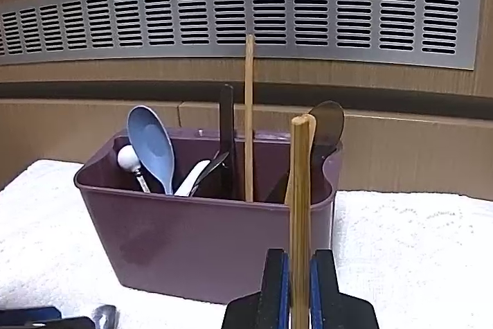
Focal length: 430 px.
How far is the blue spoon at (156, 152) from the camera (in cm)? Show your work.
Physical span ≈ 6.6 cm
Edge pixels: (132, 108), (172, 180)
Span in the image = √((172 − 132)² + (180 − 108)²) = 82 px
Distance = focal length × physical span ÷ span in the image = 430 × 6.6 ÷ 82 = 34.6 cm
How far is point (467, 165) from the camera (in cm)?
39.6
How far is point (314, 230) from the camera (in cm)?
26.1
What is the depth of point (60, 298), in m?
0.310
